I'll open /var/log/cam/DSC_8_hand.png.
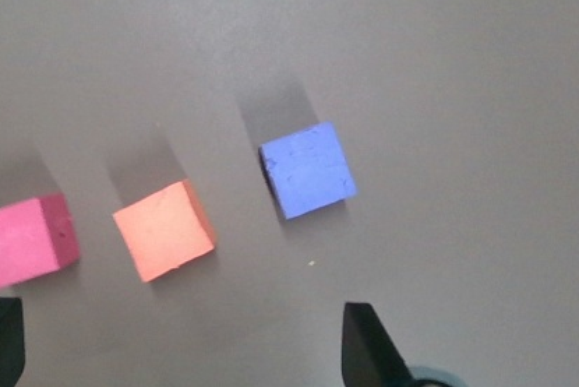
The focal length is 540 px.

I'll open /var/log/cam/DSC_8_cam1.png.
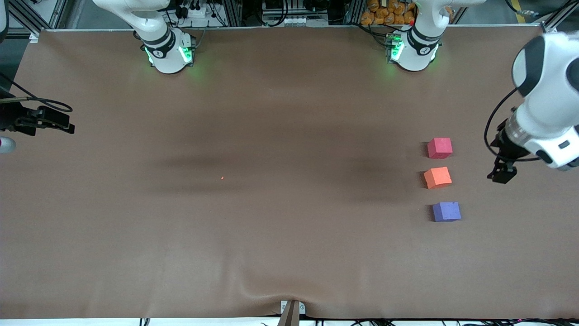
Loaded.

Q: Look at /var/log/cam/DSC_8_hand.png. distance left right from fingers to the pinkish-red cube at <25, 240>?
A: Left 14.3 centimetres
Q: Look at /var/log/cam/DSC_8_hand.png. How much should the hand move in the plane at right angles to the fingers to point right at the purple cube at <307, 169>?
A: Right 8.0 centimetres and up 0.6 centimetres
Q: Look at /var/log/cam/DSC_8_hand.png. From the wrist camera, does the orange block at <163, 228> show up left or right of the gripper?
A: Left
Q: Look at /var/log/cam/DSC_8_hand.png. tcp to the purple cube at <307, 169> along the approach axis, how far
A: 26.4 centimetres
